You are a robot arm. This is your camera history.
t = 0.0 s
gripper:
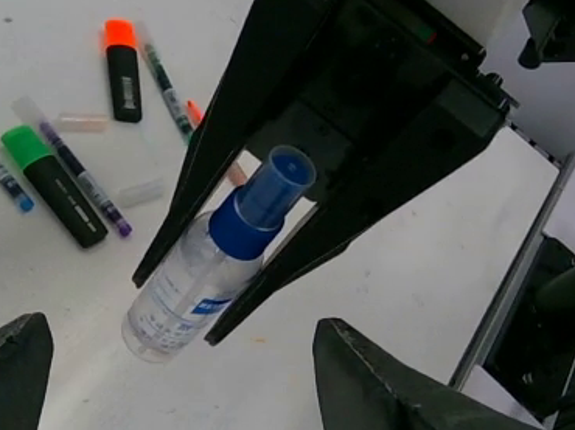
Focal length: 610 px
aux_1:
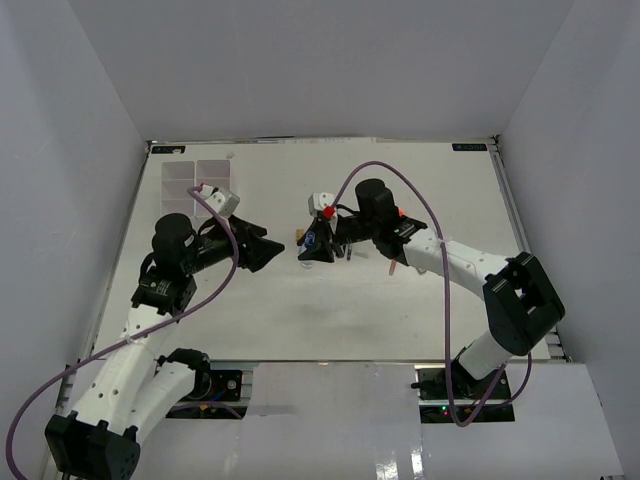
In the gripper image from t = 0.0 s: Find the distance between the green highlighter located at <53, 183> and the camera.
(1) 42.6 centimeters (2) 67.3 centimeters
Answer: (1)
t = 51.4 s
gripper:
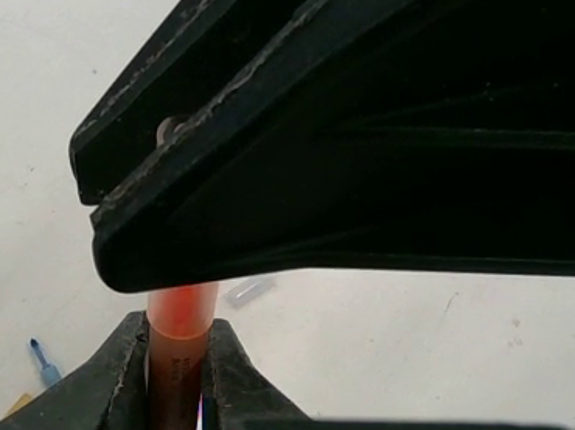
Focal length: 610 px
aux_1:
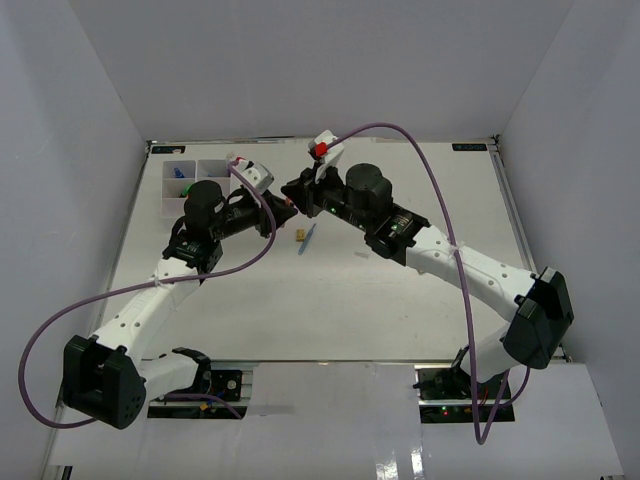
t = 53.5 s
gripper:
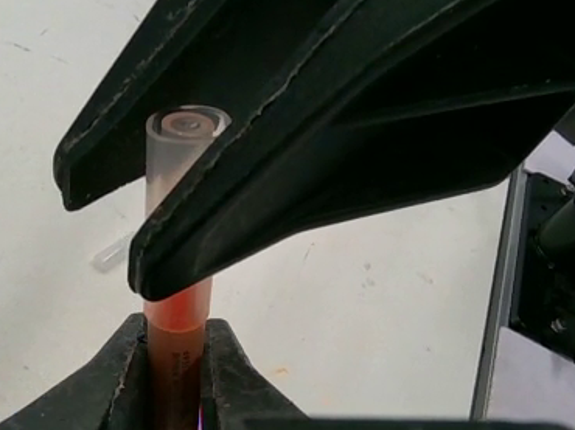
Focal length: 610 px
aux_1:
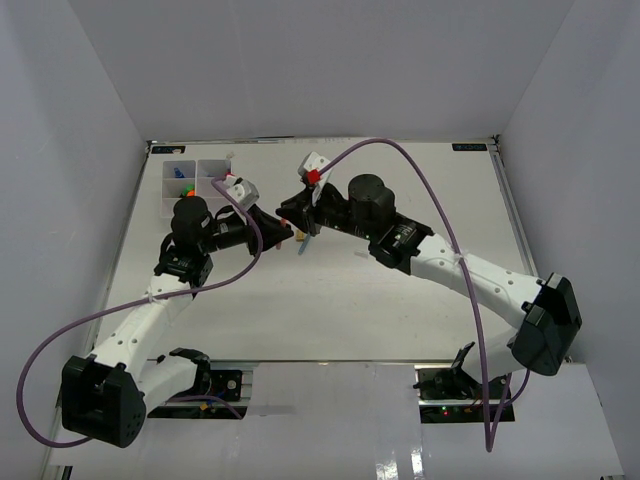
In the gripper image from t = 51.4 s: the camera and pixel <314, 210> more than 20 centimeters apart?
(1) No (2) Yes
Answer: (1)
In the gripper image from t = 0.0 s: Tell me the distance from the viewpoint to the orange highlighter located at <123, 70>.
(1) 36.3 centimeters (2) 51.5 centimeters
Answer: (2)
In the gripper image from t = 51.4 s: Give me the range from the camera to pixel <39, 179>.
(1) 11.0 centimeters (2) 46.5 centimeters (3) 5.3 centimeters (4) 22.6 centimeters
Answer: (2)
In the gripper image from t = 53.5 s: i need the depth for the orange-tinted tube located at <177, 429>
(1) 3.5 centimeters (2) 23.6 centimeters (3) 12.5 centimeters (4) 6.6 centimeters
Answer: (3)
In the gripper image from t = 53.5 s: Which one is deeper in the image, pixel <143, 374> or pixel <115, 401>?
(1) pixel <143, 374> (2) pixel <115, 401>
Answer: (1)
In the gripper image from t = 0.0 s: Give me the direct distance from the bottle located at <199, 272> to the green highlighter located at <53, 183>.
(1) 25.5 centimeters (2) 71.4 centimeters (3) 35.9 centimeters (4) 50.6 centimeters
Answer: (1)
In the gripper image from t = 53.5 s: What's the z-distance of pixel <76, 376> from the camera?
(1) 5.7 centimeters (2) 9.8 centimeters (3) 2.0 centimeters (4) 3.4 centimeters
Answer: (2)
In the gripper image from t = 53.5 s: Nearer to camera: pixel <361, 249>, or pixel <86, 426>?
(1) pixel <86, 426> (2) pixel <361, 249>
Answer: (1)
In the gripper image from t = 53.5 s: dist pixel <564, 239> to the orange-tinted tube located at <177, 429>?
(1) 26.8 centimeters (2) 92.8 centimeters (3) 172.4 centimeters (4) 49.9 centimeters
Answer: (4)
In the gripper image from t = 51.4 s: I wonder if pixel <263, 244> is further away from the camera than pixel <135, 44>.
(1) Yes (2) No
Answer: (2)
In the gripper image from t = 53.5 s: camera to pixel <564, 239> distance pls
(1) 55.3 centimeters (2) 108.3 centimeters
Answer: (1)
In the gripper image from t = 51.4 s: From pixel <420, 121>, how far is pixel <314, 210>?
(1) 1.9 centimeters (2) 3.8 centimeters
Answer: (1)
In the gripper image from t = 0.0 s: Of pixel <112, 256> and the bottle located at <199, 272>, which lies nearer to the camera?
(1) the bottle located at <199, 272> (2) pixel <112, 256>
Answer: (1)
